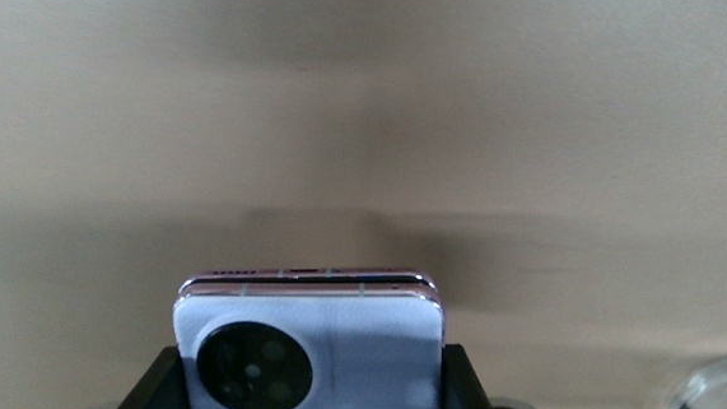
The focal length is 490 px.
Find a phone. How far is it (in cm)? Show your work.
Location: (311, 366)
Edge pixels: (186, 376), (439, 376)
Apparent span = 439 - 186 = 253 px
Physical span ~ 7.1 cm
Depth = focal length * physical span / apparent span = 490 * 7.1 / 253 = 13.8 cm
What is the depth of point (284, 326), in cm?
13.1
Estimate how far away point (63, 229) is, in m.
0.221
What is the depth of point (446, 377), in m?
0.136
